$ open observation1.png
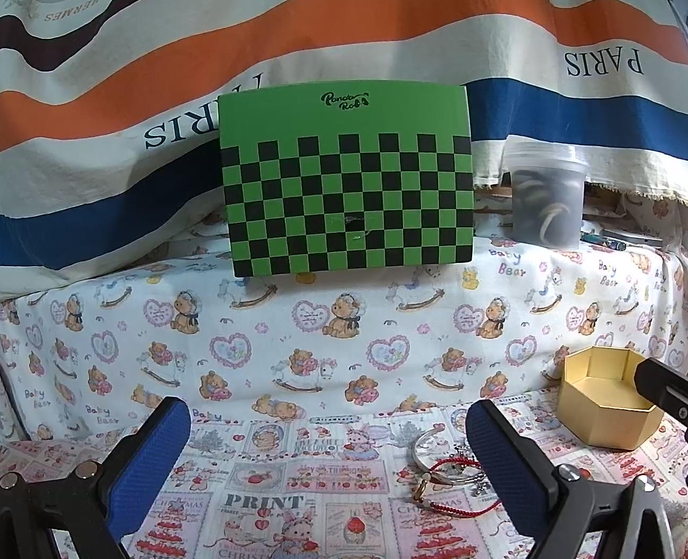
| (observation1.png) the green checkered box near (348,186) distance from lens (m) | 0.208 |
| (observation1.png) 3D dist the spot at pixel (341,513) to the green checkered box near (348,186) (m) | 0.212 |
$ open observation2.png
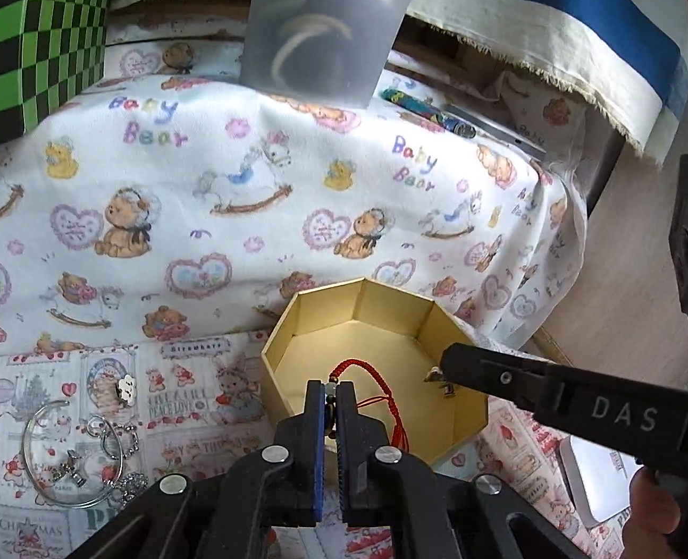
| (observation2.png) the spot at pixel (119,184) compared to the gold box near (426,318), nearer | spot at pixel (119,184) |
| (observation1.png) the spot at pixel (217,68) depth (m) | 0.234 |
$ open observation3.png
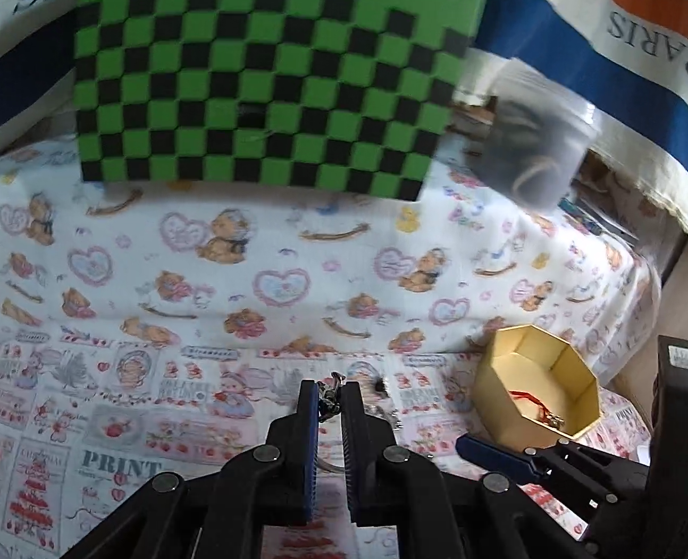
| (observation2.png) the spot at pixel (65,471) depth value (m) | 0.096 |
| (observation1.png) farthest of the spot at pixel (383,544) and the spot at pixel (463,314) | spot at pixel (463,314) |
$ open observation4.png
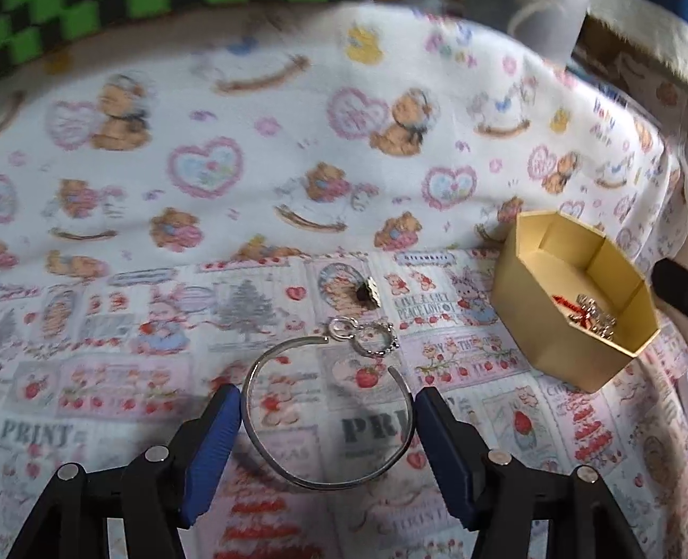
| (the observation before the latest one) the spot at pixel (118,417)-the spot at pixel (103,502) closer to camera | spot at pixel (103,502) |
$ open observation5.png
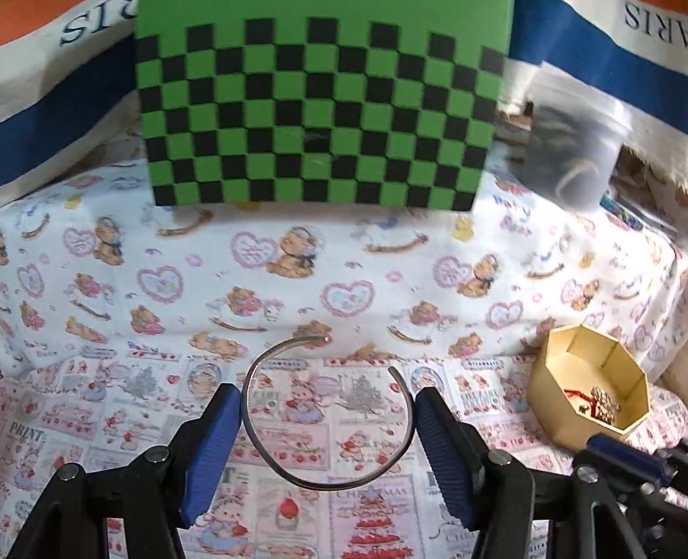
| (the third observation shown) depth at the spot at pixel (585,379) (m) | 0.238 |
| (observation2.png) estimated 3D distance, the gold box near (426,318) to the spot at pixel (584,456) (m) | 0.180 |
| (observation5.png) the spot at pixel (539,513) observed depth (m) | 0.054 |
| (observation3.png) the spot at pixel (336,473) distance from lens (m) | 0.173 |
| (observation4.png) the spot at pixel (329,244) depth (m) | 0.194 |
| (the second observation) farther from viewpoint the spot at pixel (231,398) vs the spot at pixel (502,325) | spot at pixel (502,325) |
